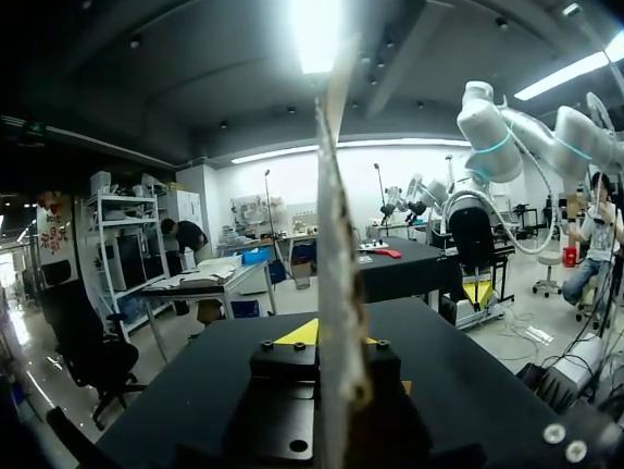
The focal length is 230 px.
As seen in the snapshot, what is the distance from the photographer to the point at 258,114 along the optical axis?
13.309 feet

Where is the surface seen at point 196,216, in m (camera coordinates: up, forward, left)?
(0.362, 3.977, 2.217)

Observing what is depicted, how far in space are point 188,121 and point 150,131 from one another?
3.456ft

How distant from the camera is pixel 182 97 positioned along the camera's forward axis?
109.04 inches

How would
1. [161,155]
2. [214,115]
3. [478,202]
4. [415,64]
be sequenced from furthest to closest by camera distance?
[214,115]
[161,155]
[415,64]
[478,202]

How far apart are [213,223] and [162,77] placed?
3.06 meters

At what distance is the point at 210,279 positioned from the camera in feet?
4.10

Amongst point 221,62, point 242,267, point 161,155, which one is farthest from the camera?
point 161,155

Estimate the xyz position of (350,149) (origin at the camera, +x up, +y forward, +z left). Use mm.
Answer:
(1856, 4706, -825)

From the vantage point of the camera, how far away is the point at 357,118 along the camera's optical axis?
420.5cm

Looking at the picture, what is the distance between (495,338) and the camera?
1.15 meters

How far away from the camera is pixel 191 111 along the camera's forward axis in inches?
129.96

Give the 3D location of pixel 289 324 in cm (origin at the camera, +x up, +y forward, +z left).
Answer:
(-26.0, 62.4, 6.6)

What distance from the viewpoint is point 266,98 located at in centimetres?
350.3

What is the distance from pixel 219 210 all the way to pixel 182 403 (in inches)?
192.18

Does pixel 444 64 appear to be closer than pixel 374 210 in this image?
Yes

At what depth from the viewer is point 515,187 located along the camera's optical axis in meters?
3.42

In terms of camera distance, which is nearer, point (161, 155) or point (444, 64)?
point (444, 64)

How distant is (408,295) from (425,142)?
4569 millimetres

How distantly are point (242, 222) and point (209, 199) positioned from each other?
3.002 ft

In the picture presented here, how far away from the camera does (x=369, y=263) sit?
1.21 metres

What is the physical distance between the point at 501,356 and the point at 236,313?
227.0 centimetres

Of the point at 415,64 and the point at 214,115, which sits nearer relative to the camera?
the point at 415,64
